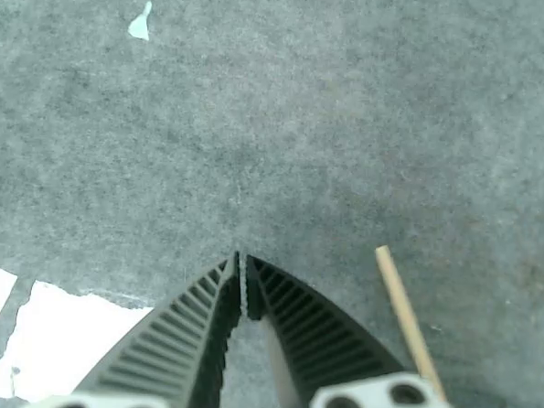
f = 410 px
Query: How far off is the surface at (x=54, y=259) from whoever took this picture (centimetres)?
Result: around 16.1cm
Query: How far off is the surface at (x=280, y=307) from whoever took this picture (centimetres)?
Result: around 10.4cm
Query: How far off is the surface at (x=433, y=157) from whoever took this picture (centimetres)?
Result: around 17.5cm
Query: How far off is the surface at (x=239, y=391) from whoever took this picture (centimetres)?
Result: around 16.5cm
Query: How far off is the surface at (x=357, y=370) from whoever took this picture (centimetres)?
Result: around 8.2cm
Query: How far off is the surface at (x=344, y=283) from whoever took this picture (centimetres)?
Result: around 17.0cm
